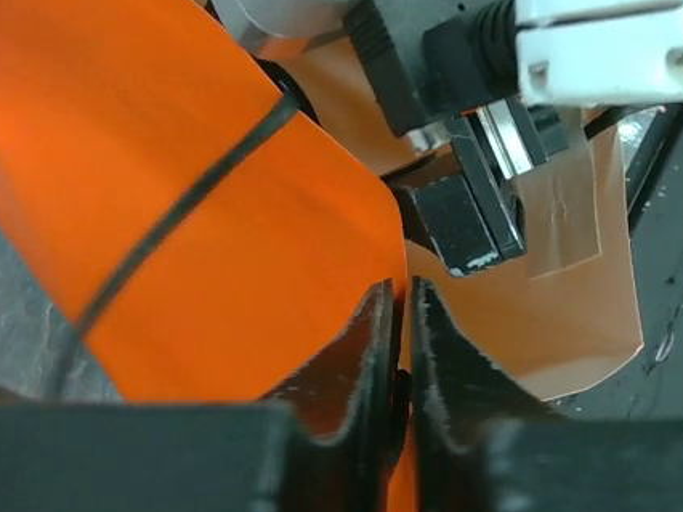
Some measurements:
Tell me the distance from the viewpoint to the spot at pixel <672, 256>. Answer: 44.9 cm.
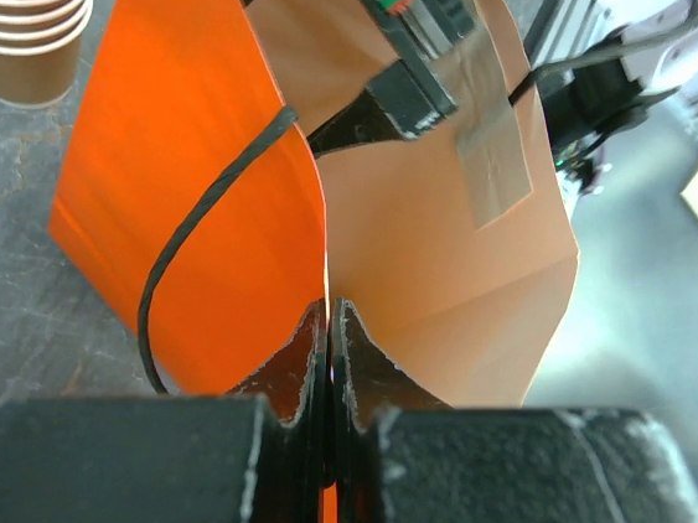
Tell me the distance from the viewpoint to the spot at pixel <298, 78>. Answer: 27.3 cm.
